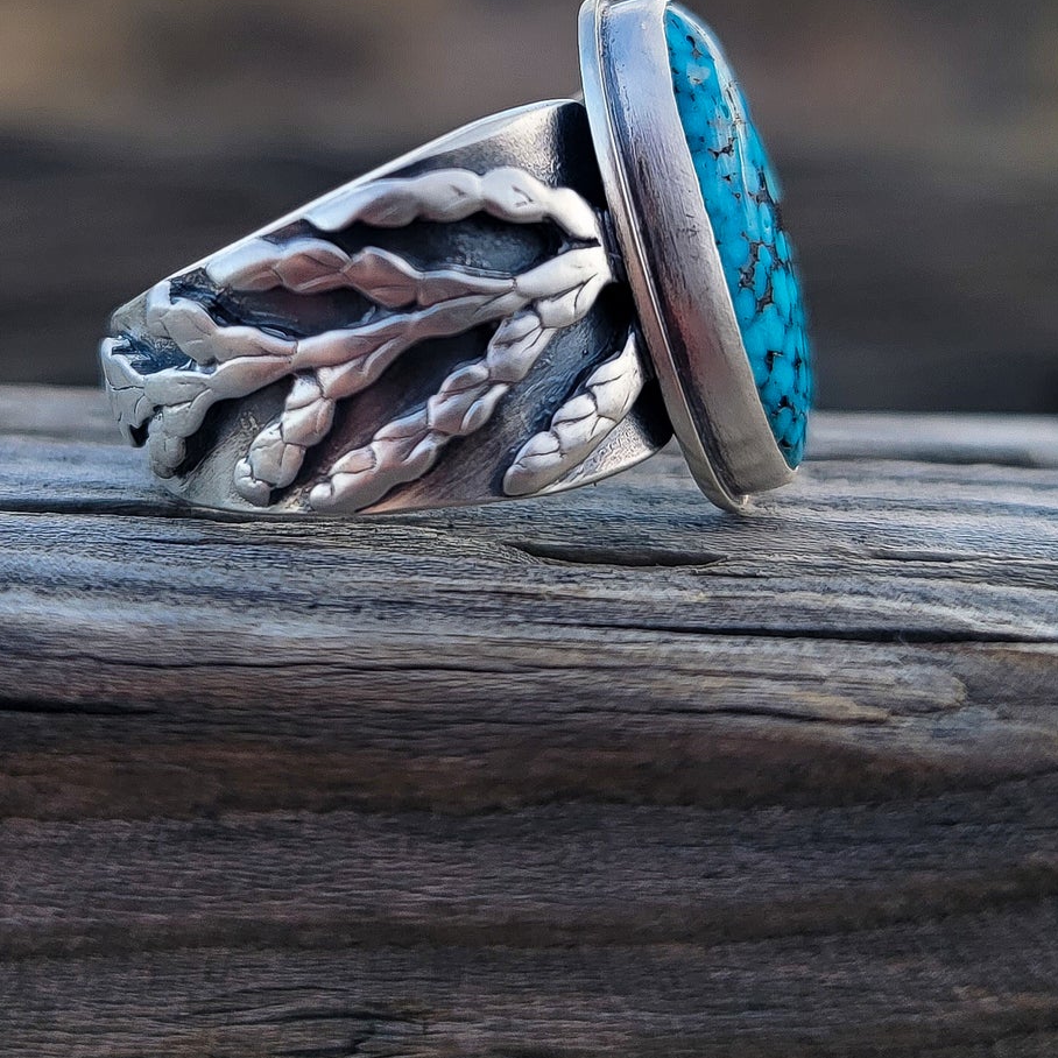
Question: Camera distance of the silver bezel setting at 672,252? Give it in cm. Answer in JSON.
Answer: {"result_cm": 10.6}

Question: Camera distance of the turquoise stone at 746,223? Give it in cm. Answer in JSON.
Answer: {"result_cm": 10.9}

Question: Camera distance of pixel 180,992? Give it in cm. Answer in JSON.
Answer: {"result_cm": 8.4}

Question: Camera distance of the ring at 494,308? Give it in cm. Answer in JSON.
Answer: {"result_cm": 10.3}

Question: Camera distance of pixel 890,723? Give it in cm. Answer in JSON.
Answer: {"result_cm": 8.7}

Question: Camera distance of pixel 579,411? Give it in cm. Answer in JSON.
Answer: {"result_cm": 10.3}

